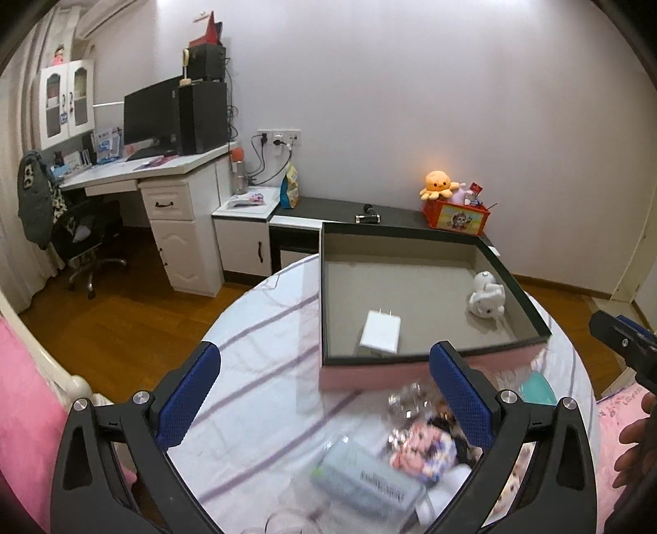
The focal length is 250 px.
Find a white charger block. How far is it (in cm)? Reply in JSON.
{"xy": [380, 336], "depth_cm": 24.7}
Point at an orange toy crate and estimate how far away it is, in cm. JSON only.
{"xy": [443, 215], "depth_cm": 115.6}
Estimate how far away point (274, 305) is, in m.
0.308
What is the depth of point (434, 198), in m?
1.123
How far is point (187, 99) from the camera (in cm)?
83.7
